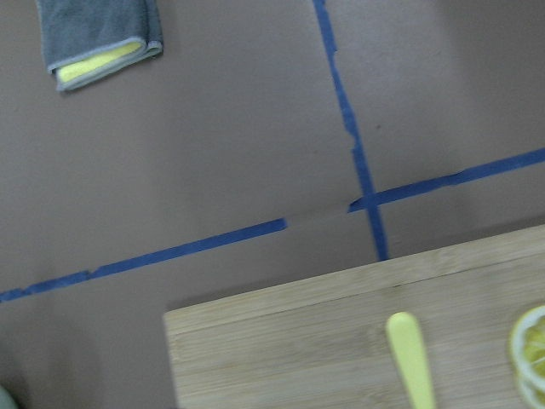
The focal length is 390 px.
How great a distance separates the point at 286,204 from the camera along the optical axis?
33.7 centimetres

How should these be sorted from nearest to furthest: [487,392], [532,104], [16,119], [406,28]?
[487,392] → [532,104] → [406,28] → [16,119]

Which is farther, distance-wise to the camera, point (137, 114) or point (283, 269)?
point (137, 114)

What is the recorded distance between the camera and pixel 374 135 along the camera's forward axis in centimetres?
32.5

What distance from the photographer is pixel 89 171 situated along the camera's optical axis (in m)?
0.384

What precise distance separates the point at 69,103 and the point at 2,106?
0.282 ft

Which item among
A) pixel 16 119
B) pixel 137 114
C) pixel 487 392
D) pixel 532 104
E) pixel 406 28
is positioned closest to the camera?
pixel 487 392

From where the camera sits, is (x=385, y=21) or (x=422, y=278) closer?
(x=422, y=278)

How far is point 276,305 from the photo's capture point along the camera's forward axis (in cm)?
31.6

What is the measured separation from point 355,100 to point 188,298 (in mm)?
224

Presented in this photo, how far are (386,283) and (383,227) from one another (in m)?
0.045

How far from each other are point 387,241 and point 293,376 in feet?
0.424

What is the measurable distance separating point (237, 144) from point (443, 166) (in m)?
0.173

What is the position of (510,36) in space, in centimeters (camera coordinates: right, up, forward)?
(18.6, 13.1, 30.9)

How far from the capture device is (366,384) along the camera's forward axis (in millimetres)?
294

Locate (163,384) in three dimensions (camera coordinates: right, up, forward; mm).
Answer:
(-97, -160, 347)

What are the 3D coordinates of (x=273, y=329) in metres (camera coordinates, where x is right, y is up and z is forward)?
(0.000, -0.101, 0.315)

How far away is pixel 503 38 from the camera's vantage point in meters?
0.309

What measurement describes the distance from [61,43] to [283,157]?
251mm

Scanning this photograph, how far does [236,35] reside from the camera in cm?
36.2

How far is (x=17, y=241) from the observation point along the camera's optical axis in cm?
39.6

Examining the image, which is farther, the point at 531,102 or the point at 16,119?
the point at 16,119

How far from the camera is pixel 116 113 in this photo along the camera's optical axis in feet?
1.258
